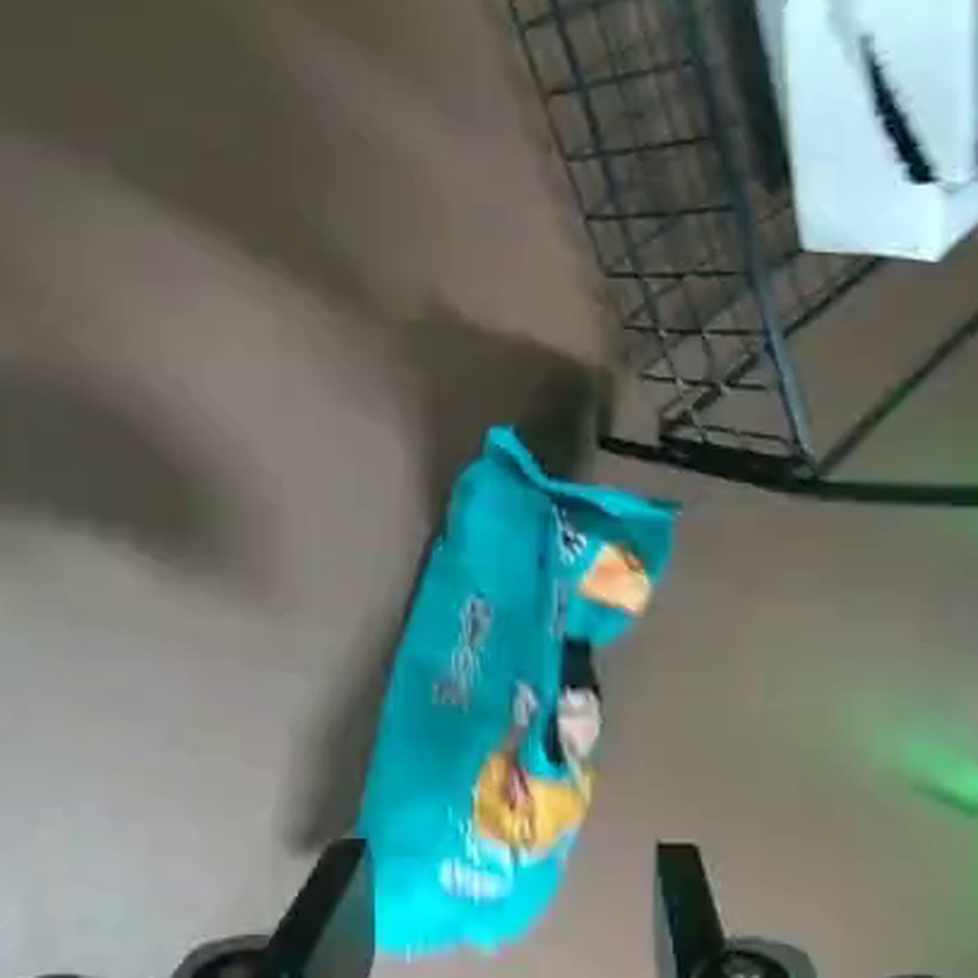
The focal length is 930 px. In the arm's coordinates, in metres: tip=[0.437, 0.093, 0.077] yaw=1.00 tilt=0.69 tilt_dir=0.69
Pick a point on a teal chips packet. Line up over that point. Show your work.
Teal chips packet: pixel (505, 695)
Spot straight below the gripper: (336, 720)
Error right in the image ≈ 0.025 m
Error up in the image ≈ 0.011 m
Image right, in the arm's axes = (cos(yaw), sin(yaw)) = (cos(1.00), sin(1.00)) = (0.540, 0.841)
Image up, in the arm's axes = (-sin(yaw), cos(yaw)) = (-0.841, 0.540)
Move = error right · image right + error up · image up = 0.025 · (0.540, 0.841) + 0.011 · (-0.841, 0.540) = (0.004, 0.027) m
New position = tip + move = (0.437, 0.093) + (0.004, 0.027) = (0.441, 0.120) m
Length of the move = √(0.004² + 0.027²) = 0.027 m
Lined up before moving (within 0.02 m)? 0.027 ≥ 0.02, so no
